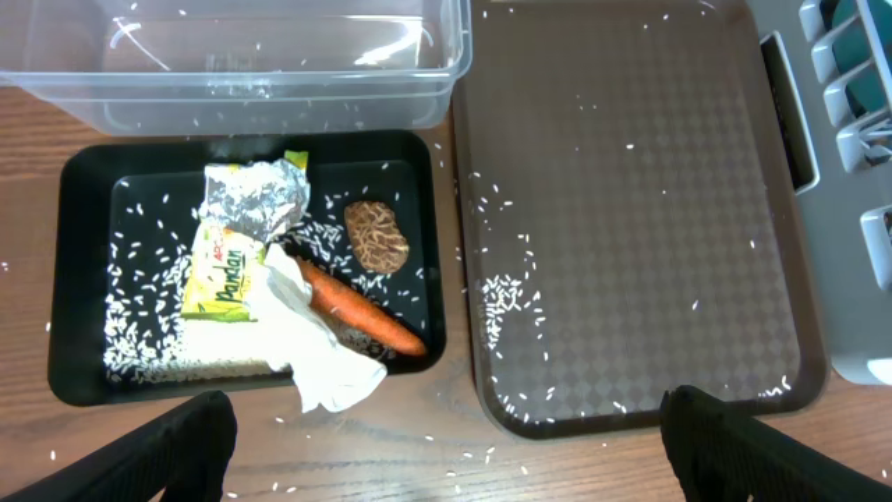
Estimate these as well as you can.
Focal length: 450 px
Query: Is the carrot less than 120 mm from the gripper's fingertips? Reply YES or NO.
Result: NO.
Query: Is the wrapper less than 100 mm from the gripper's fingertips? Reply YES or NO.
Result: NO.
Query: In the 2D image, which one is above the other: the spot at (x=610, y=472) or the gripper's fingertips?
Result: The gripper's fingertips.
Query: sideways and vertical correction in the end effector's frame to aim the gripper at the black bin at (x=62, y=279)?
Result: Left 275 mm, down 86 mm.
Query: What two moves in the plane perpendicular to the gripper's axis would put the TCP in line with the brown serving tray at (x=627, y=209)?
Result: Right 157 mm, down 70 mm.
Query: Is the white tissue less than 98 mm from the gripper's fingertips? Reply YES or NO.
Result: NO.
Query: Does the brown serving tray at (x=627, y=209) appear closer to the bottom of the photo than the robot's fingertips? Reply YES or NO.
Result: NO.
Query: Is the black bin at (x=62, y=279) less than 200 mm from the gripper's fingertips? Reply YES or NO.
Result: NO.
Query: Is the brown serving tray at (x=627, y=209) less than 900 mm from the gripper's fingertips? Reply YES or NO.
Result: YES.
